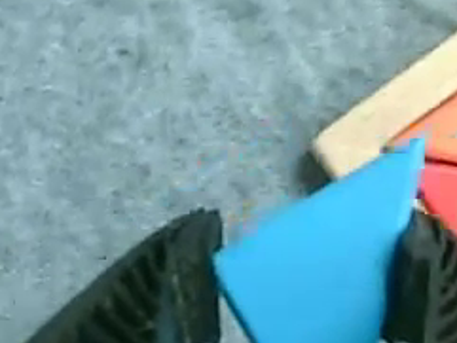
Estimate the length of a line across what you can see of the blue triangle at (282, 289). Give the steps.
Physical size ~ 2.4 cm
Edge pixels: (216, 273), (384, 314)
Size in the image = sqrt((384 - 216)**2 + (314 - 273)**2) = 173 px
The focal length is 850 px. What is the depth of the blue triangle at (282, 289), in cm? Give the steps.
Depth = focal length * physical size / size in the image = 850 * 2.4 / 173 = 11.8 cm
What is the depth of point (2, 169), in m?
0.170
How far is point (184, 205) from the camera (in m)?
0.170
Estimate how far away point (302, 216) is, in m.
0.122
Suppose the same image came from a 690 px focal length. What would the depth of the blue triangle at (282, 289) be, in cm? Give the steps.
Depth = focal length * physical size / size in the image = 690 * 2.4 / 173 = 9.6 cm
